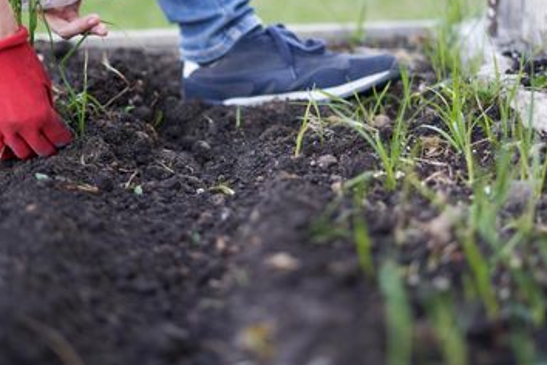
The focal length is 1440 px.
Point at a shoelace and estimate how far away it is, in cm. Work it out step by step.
Position in the image: (292, 44)
Endpoints: (266, 31), (323, 51)
Apparent size = √((323 − 266)² + (51 − 31)²) = 60 px
Physical size ≈ 8.4 cm
Depth = focal length × physical size ÷ apparent size = 1440 × 8.4 ÷ 60 = 201.6 cm
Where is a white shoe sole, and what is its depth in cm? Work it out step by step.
Position in the image: (317, 92)
Endpoints: (220, 104), (397, 75)
Apparent size = √((397 − 220)² + (104 − 75)²) = 179 px
Physical size ≈ 23.8 cm
Depth = focal length × physical size ÷ apparent size = 1440 × 23.8 ÷ 179 = 191.5 cm
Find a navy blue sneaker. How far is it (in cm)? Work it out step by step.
Position in the image: (283, 71)
Endpoints: (183, 76), (397, 65)
Apparent size = √((397 − 183)² + (76 − 65)²) = 214 px
Physical size ≈ 29.5 cm
Depth = focal length × physical size ÷ apparent size = 1440 × 29.5 ÷ 214 = 198.5 cm
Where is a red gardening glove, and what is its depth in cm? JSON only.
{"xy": [11, 98], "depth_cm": 167.3}
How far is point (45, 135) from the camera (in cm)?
171.1
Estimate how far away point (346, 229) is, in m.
1.392
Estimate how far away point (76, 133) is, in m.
1.766
